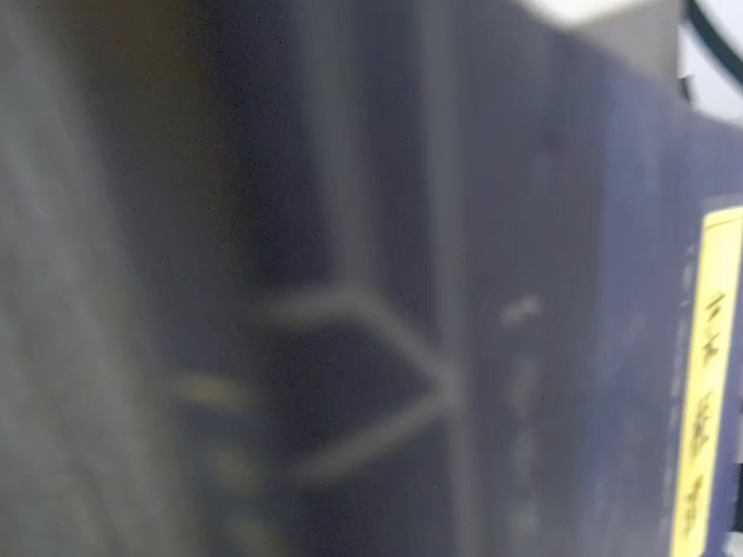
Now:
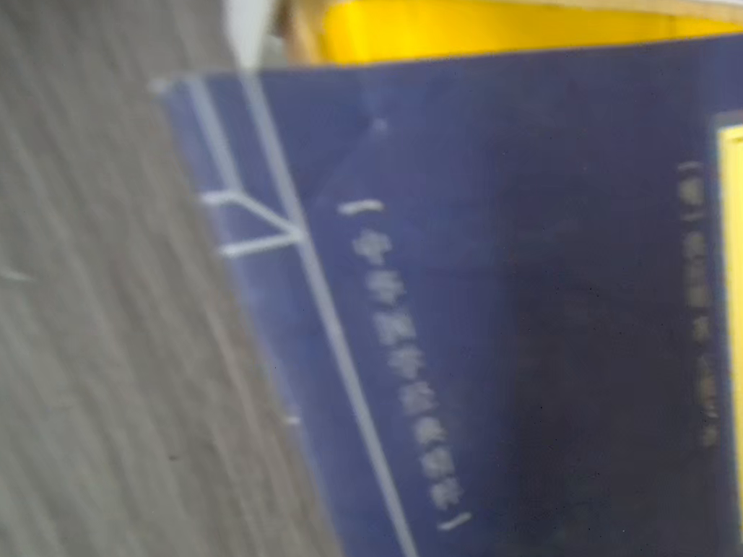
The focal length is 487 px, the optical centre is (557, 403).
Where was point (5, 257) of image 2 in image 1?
[8, 300]
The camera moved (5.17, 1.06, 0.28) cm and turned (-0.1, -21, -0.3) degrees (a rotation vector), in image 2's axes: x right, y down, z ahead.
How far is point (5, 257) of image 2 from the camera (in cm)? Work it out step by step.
Same point in image 1: (8, 300)
Lens distortion: small, but non-square pixels can throw off triangulation
Depth ≈ 8.6 cm
